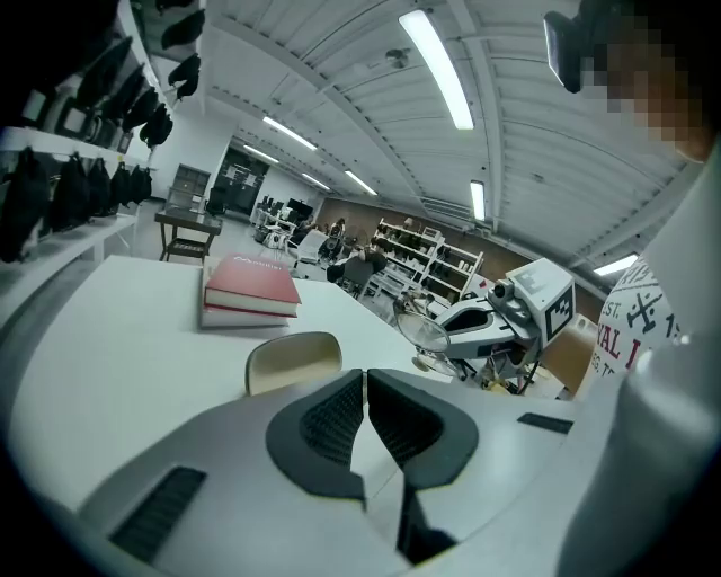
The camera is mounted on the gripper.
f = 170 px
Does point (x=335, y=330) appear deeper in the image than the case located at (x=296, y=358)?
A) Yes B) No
A
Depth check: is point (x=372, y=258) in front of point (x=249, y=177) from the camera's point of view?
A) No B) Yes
B
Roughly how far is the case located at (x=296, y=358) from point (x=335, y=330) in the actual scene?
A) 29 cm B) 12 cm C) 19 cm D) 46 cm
C
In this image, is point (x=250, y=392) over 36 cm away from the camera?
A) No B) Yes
A
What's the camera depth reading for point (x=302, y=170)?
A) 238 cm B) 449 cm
B
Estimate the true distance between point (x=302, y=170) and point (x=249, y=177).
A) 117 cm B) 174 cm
B
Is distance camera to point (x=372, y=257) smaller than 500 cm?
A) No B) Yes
B
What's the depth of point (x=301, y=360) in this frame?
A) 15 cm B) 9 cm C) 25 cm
C
